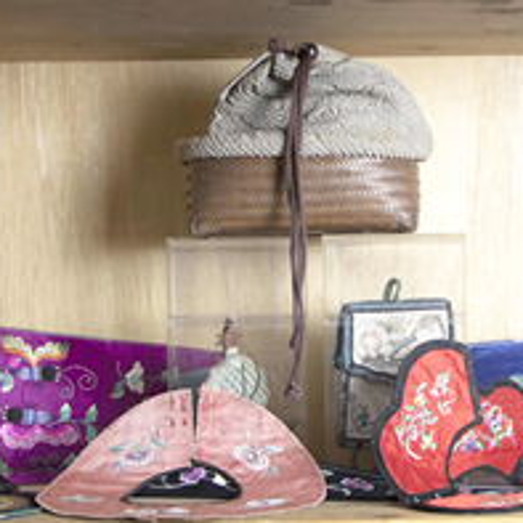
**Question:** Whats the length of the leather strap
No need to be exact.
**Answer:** 1 foot.

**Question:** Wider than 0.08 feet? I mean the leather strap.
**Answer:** No.

